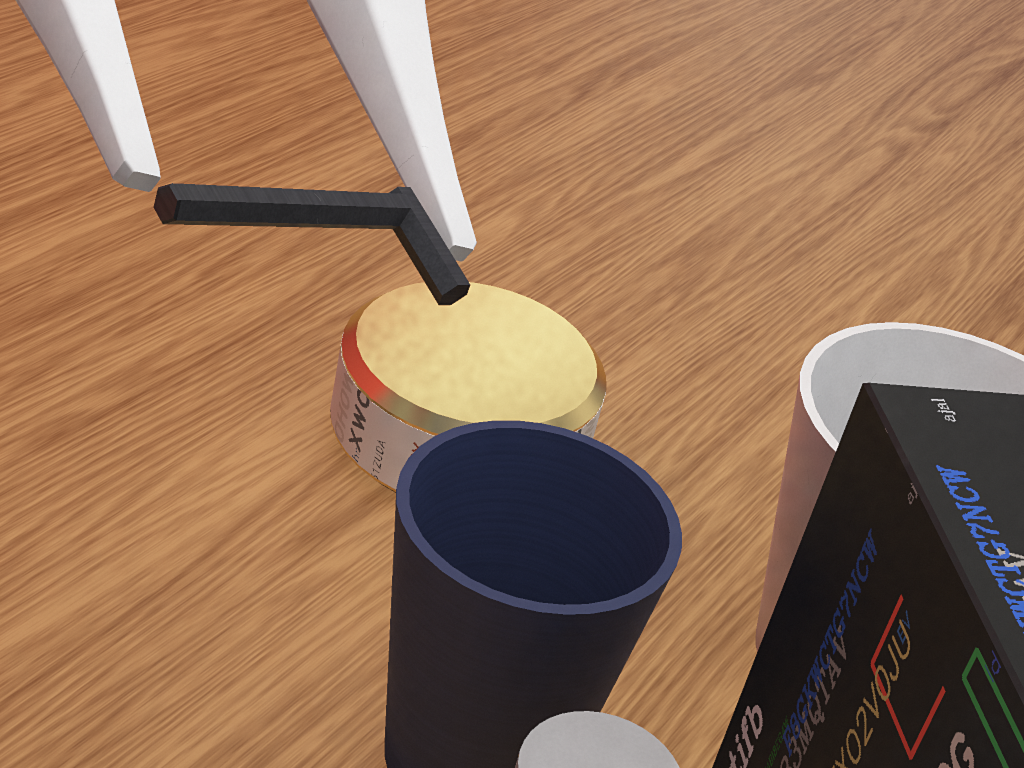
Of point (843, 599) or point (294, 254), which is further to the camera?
point (294, 254)

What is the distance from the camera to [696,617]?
504mm

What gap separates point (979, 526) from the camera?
0.285 metres

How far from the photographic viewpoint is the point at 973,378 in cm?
48.8

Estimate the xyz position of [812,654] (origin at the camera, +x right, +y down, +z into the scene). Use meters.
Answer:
(0.058, 0.052, 0.328)

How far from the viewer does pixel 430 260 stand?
0.878 ft

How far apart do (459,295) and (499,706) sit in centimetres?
14.9

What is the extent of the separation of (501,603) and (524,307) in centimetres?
20.4

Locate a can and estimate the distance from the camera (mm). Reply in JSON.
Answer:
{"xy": [456, 372], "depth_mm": 520}

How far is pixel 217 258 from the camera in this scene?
608mm

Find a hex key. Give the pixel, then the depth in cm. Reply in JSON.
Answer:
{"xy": [322, 214], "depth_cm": 25.6}

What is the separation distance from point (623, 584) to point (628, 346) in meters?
0.207

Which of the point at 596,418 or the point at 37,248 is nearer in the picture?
the point at 596,418

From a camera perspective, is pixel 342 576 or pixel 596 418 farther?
pixel 596 418

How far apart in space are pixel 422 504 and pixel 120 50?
0.607 ft

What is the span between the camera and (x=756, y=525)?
54.5 centimetres

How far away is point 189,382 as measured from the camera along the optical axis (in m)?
0.547

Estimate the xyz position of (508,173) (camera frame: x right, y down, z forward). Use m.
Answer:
(-0.001, -0.087, 0.701)

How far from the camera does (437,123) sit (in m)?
0.290
